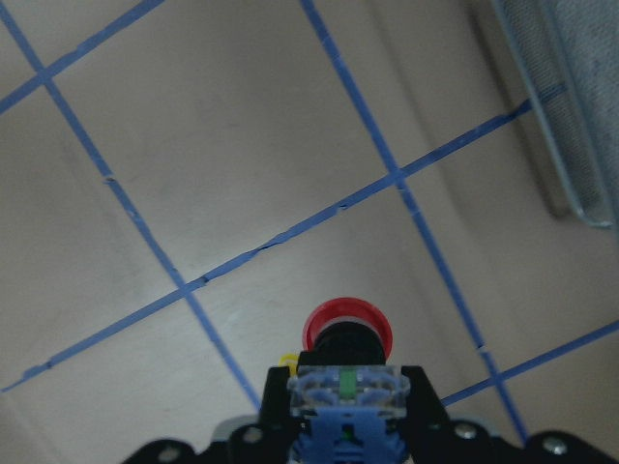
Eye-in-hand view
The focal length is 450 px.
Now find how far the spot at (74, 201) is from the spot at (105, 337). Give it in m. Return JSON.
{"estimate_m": 0.145}
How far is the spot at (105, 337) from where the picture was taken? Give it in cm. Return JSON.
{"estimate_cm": 46.6}
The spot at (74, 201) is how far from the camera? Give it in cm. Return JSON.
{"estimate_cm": 43.5}
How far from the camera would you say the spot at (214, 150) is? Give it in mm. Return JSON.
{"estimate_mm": 421}
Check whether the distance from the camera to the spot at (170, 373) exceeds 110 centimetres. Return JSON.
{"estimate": false}
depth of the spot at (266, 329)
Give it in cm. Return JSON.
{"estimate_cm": 45.9}
